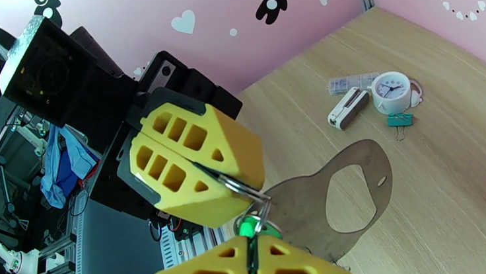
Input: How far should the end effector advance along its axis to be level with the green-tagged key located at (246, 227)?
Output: 0.4 inches or so.
